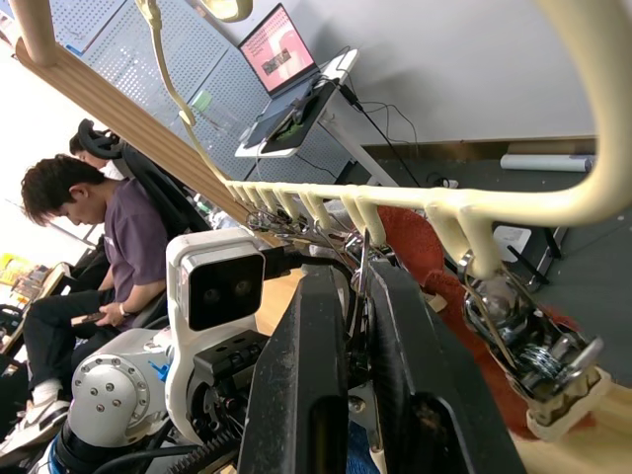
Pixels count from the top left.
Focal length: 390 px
Operator: distance camera the surface at (544, 267)
In centimeters, please. Just the number.
Robot: 101.6
Operator: depth from camera for the surface at (207, 397)
In centimeters, please. Just the number.
Robot: 19.1
Operator: Is the surface at (324, 310) in excess of 9.3 cm from the lens? Reply YES or NO.
Robot: NO
Operator: closer one? the seated person located at (118, 238) / the surface at (233, 331)
Robot: surface at (233, 331)
Operator: please estimate depth for the surface at (242, 365)
In centimeters, please. Just the number.
Robot: 18.9
Operator: Find the depth of the surface at (117, 240). In centimeters, please. Just the number.
Robot: 115.3
Operator: Depth estimate for the surface at (297, 30), please. In centimeters, please. Just the number.
Robot: 116.4
Operator: Give me the direct distance from the surface at (324, 310) to the seated person located at (118, 238). In centimeters, please. Just the number.
Robot: 122.8
